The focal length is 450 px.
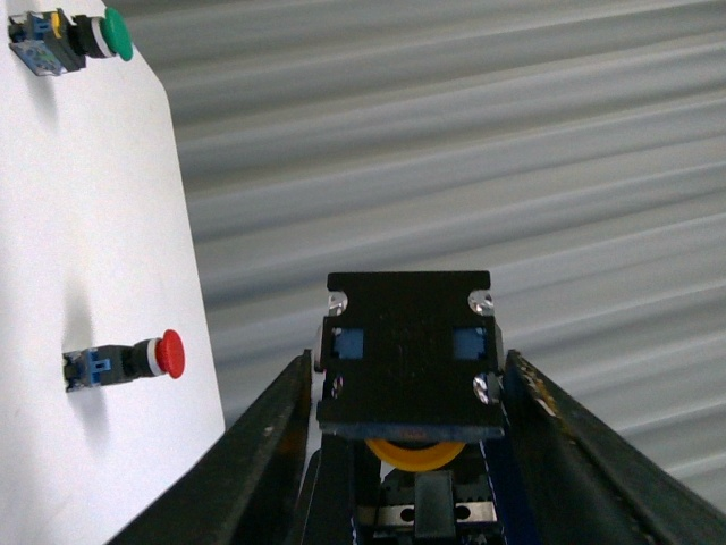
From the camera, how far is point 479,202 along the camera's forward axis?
3.148 feet

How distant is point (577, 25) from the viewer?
3.295ft

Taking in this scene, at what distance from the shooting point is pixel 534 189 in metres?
0.976

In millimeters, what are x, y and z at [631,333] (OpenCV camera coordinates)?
(596, 120, 997)

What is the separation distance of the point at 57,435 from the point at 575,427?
341mm

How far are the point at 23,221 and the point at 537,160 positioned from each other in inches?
36.64

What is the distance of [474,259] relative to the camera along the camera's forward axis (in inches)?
37.61

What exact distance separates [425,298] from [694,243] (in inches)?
46.84

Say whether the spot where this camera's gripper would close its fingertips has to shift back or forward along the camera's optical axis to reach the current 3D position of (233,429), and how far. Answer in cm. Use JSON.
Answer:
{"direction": "back", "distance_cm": 2.8}

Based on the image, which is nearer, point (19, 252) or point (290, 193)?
point (19, 252)

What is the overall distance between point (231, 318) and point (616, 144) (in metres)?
0.914

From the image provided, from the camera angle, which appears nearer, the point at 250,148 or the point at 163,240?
the point at 163,240

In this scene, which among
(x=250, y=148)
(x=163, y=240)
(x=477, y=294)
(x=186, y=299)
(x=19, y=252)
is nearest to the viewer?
(x=477, y=294)

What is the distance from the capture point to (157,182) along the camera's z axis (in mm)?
687

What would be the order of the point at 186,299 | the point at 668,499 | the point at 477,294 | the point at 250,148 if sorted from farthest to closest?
the point at 250,148
the point at 186,299
the point at 477,294
the point at 668,499

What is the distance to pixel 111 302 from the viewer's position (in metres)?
0.421

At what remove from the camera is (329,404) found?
87 mm

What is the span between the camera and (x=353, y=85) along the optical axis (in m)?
0.935

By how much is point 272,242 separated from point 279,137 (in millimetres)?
212

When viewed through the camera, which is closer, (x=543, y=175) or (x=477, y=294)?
(x=477, y=294)

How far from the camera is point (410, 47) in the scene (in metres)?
0.953

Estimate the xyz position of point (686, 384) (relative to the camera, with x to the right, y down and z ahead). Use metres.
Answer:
(0.732, 0.237, 1.012)

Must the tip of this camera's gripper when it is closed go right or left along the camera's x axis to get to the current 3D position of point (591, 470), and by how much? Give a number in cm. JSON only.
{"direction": "right", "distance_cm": 2.6}

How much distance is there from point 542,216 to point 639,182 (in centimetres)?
24.6

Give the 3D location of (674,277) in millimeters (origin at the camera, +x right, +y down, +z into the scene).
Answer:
(704, -3, 1012)

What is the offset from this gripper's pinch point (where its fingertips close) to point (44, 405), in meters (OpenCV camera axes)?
(-0.218, 0.062, 0.193)

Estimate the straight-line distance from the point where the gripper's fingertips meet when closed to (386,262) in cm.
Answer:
83.4
